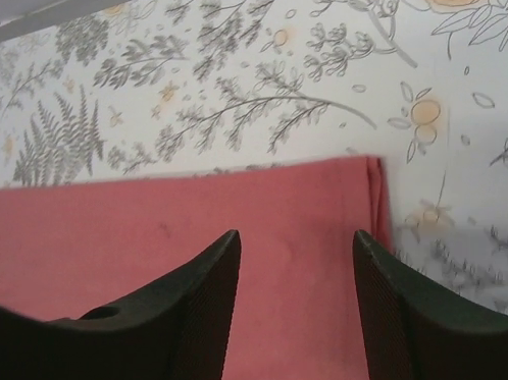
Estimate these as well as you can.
- Which side of the fingers is the cloth at 59,251 on, and how far over?
- left by 207 millimetres
- If we only count the gripper's forward direction, how far is the cloth at 59,251 from the fingertips?
- 97 millimetres
